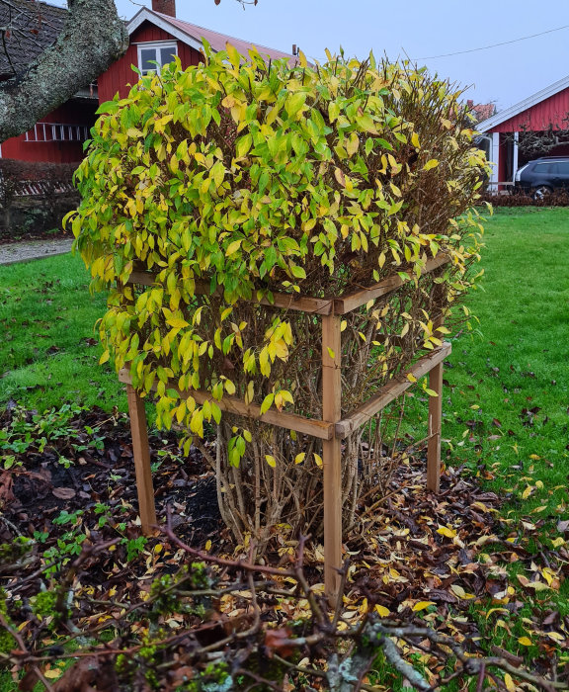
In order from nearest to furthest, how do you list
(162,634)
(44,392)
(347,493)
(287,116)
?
(162,634)
(287,116)
(347,493)
(44,392)

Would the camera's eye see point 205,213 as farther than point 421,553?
No

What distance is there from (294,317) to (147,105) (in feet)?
3.70

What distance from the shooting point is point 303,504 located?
11.5 feet

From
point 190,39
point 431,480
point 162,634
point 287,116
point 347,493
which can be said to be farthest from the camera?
point 190,39

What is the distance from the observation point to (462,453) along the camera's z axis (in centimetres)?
468

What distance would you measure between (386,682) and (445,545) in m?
1.11

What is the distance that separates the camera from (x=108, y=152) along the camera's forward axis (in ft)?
9.57

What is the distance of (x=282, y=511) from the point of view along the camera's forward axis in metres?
3.46

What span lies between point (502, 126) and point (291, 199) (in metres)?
25.8

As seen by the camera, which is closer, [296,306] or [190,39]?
[296,306]

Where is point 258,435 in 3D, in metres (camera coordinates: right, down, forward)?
(-0.13, 0.44, 3.15)

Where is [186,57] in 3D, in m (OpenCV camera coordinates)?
(-2.87, -8.40, 18.56)

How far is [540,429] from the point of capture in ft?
16.2

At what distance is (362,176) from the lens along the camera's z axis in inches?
106

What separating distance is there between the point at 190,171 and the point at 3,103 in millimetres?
2537

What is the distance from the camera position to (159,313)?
10.3ft

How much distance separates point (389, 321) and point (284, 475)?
1.01m

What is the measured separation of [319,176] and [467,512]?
2.50m

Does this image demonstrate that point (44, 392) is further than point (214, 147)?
Yes

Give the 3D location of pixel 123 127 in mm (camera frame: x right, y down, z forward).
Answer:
(-697, -950, 2764)

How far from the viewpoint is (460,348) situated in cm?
677

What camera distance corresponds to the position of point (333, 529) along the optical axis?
295 cm
